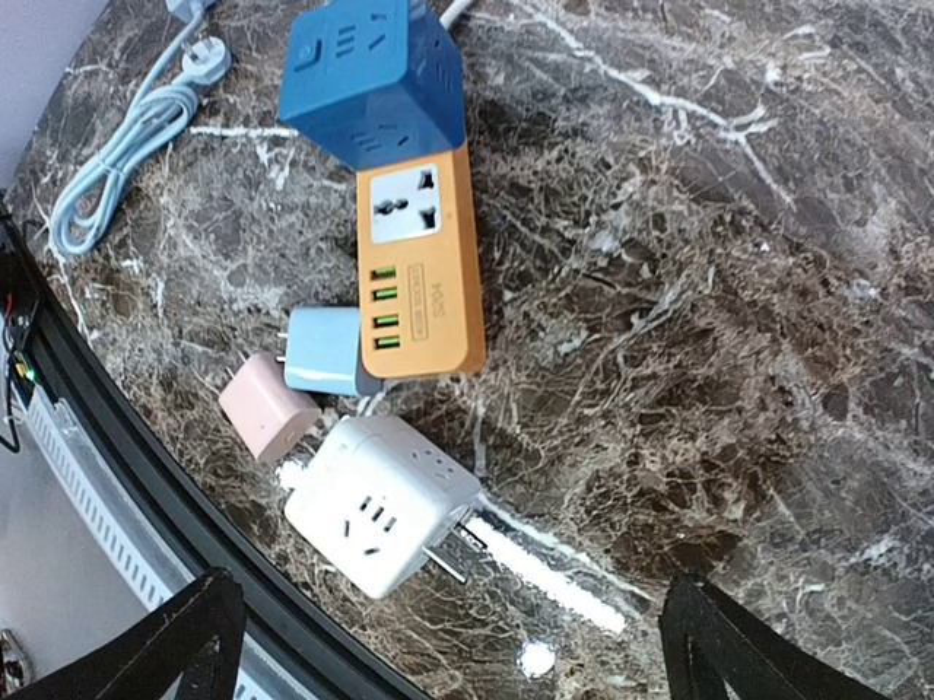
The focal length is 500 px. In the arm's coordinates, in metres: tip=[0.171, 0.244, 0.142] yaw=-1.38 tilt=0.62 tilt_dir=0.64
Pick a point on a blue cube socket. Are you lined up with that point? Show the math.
Blue cube socket: pixel (374, 69)
Spot straight below the gripper: (543, 493)
Error right in the picture ≈ -0.042 m
Error up in the picture ≈ 0.161 m
Picture right, in the arm's axes = (cos(yaw), sin(yaw)) = (cos(-1.38), sin(-1.38)) = (0.190, -0.982)
Picture up, in the arm's axes = (-sin(yaw), cos(yaw)) = (0.982, 0.190)
Move = error right × picture right + error up × picture up = -0.042 × (0.190, -0.982) + 0.161 × (0.982, 0.190) = (0.150, 0.072) m
Goal = tip + move = (0.171, 0.244) + (0.150, 0.072) = (0.321, 0.316) m
Length of the move = √(0.150² + 0.072²) = 0.166 m
Lined up (within 0.02 m)? 0.166 ≥ 0.02, so no
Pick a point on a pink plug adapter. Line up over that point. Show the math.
Pink plug adapter: pixel (270, 414)
Spot straight below the gripper: (543, 493)
Error right in the picture ≈ -0.130 m
Error up in the picture ≈ 0.036 m
Picture right, in the arm's axes = (cos(yaw), sin(yaw)) = (cos(-1.38), sin(-1.38)) = (0.190, -0.982)
Picture up, in the arm's axes = (-sin(yaw), cos(yaw)) = (0.982, 0.190)
Move = error right × picture right + error up × picture up = -0.130 × (0.190, -0.982) + 0.036 × (0.982, 0.190) = (0.011, 0.135) m
Goal = tip + move = (0.171, 0.244) + (0.011, 0.135) = (0.182, 0.379) m
Length of the move = √(0.011² + 0.135²) = 0.135 m
Lined up to begin with (within 0.02 m)? 0.135 ≥ 0.02, so no
